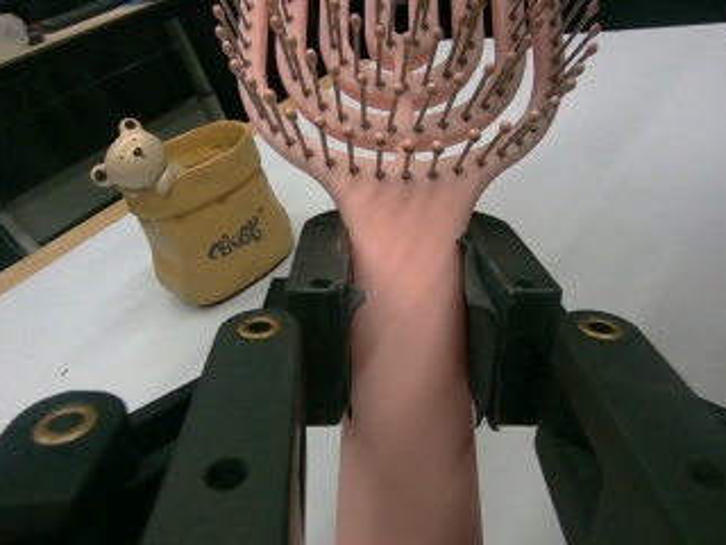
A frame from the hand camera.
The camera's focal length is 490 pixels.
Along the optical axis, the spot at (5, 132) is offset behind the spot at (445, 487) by 130.4 cm.
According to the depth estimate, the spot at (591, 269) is 23.1 cm from the camera.
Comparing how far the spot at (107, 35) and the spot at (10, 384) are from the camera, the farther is the spot at (107, 35).
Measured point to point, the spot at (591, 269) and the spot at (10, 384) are 31.8 cm apart.
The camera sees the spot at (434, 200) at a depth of 10.2 cm.
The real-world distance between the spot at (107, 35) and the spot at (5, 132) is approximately 59.9 cm.
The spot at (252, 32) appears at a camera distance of 10.5 cm.
